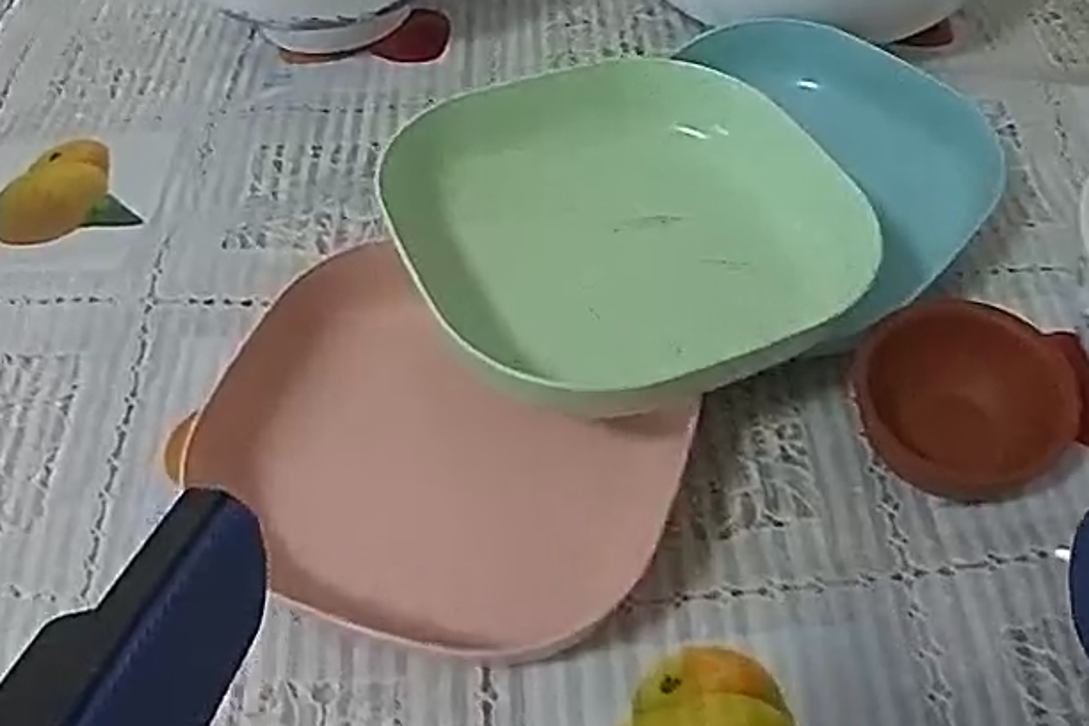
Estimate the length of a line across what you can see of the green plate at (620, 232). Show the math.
True size ~ 13.9 cm
Edge pixels: (422, 293), (835, 164)
Size in the image = sqrt((835 - 422)**2 + (293 - 164)**2) = 433 px
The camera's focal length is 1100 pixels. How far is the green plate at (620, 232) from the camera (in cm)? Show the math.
Distance from the camera = focal length * true size / size in the image = 1100 * 13.9 / 433 = 35.3 cm
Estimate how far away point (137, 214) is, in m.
0.405
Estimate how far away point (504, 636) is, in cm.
28.0
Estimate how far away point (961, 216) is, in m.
0.394
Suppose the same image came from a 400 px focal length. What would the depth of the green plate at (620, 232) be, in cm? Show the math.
Distance from the camera = focal length * true size / size in the image = 400 * 13.9 / 433 = 12.8 cm
